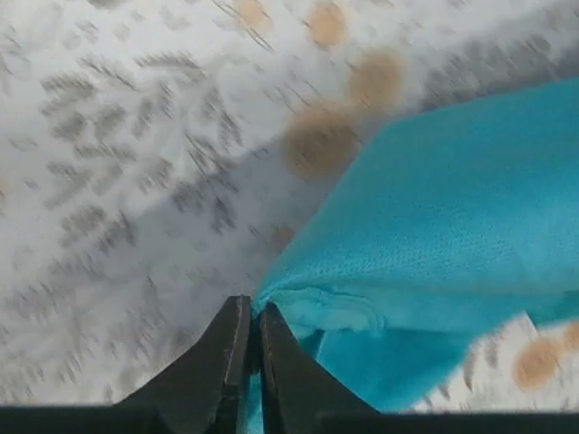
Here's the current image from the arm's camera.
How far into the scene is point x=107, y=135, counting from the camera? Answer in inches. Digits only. 9.5
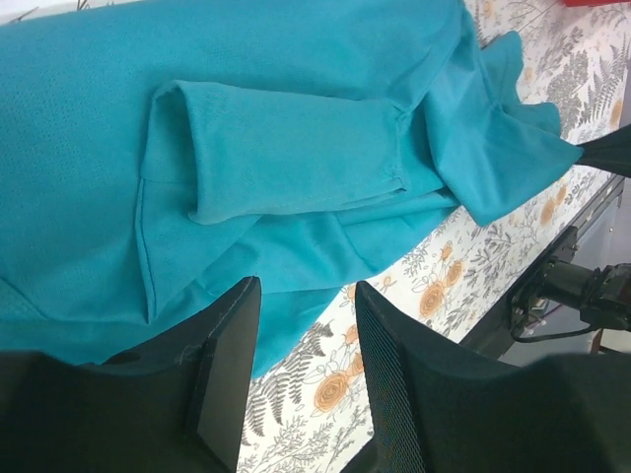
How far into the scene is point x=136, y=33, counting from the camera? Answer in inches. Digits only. 6.5
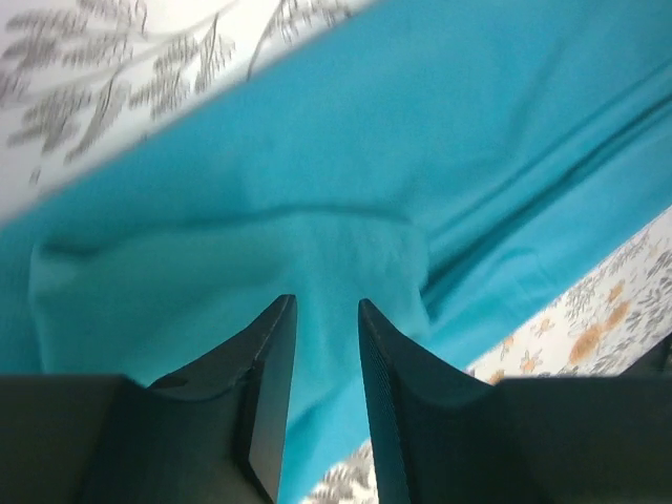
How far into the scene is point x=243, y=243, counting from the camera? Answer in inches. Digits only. 6.0
